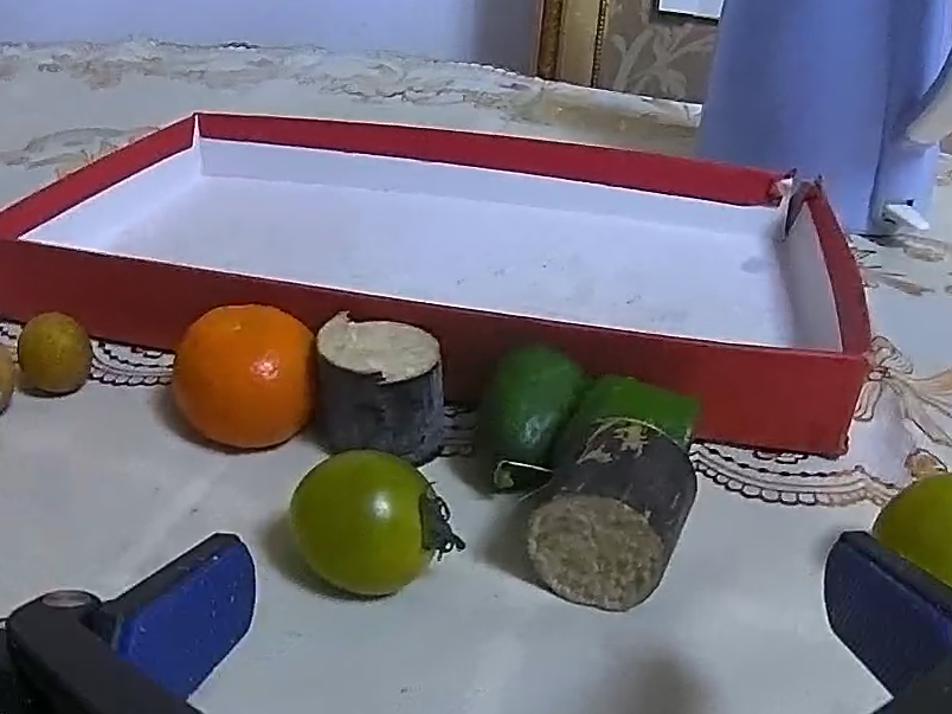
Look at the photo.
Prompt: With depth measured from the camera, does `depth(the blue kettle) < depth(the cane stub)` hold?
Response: No

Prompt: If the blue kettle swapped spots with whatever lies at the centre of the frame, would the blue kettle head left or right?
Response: Left

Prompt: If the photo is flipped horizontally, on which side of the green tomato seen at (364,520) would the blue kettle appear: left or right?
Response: Left

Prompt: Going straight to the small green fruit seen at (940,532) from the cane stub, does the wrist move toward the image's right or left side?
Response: Right

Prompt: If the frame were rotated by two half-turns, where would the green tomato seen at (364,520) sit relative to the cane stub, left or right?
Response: Left

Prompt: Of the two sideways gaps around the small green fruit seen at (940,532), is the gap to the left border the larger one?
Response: Yes

